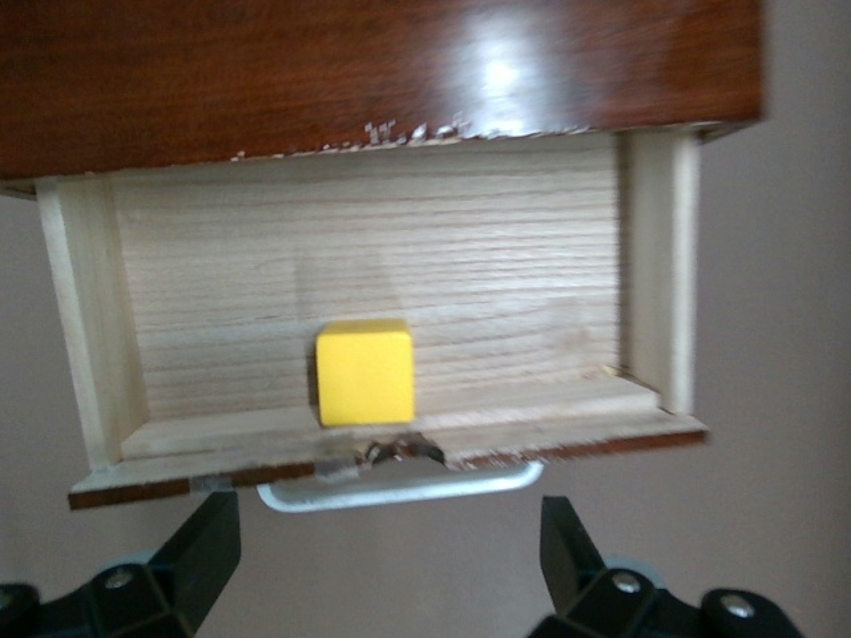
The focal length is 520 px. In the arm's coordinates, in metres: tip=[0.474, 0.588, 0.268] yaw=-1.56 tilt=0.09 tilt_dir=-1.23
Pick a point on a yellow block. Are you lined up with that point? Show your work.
Yellow block: pixel (364, 358)
Going straight down, the gripper lands at: (388, 416)
Offset right in the picture ≈ -0.012 m
Offset up in the picture ≈ 0.032 m
Picture right, in the arm's axes = (cos(yaw), sin(yaw)) = (cos(-1.56), sin(-1.56)) = (0.011, -1.000)
Picture up, in the arm's axes = (-sin(yaw), cos(yaw)) = (1.000, 0.011)
Move = offset right × picture right + offset up × picture up = -0.012 × (0.011, -1.000) + 0.032 × (1.000, 0.011) = (0.032, 0.012) m
New position = tip + move = (0.474, 0.588) + (0.032, 0.012) = (0.506, 0.600) m
Length of the move = √(0.032² + 0.012²) = 0.034 m
Lined up (within 0.02 m)? 0.034 ≥ 0.02, so no
